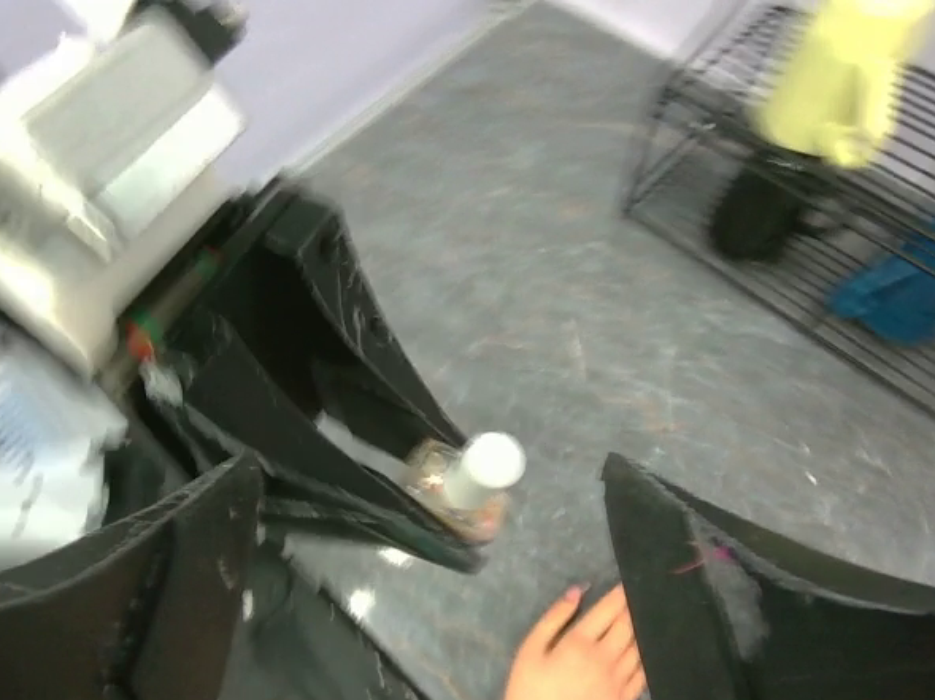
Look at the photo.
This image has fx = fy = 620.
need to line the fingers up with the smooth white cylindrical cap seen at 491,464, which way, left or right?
right
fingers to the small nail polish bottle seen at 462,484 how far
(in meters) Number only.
0.02
